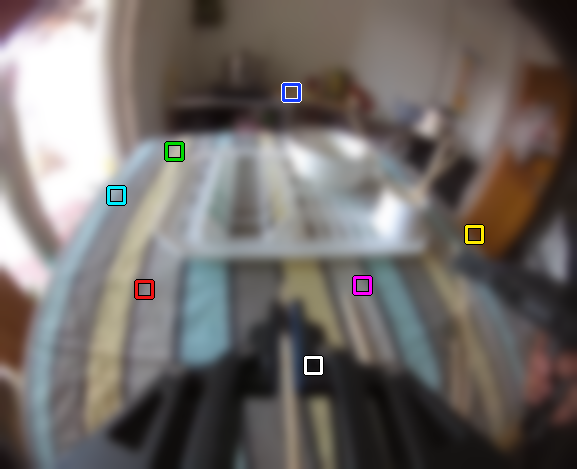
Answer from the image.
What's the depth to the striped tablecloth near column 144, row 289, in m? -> I'd estimate 0.195 meters.
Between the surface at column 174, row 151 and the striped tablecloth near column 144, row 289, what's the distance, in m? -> ~0.365 meters
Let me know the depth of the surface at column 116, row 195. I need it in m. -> It's about 0.297 meters away.
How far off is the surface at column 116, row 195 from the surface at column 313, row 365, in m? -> Best guess: 0.400 meters.
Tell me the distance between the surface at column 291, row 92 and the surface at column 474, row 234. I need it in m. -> About 1.921 meters.
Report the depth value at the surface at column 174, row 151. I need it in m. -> Somewhere near 0.425 meters.
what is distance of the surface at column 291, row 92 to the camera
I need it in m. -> Roughly 1.054 meters from the viewpoint.
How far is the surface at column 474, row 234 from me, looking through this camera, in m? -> Somewhere near 1.483 meters.
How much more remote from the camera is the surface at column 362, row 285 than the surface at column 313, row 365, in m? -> by 0.162 meters
